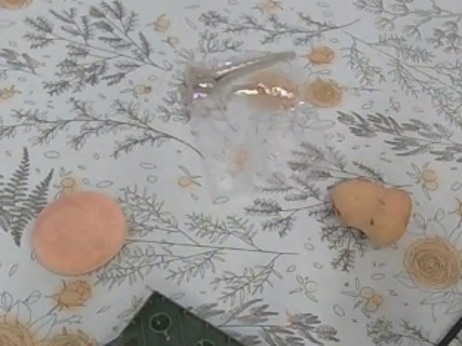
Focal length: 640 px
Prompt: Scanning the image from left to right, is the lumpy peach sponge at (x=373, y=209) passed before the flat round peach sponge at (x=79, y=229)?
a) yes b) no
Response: b)

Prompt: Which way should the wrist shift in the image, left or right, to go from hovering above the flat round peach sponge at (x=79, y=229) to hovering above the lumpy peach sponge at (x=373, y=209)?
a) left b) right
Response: b)

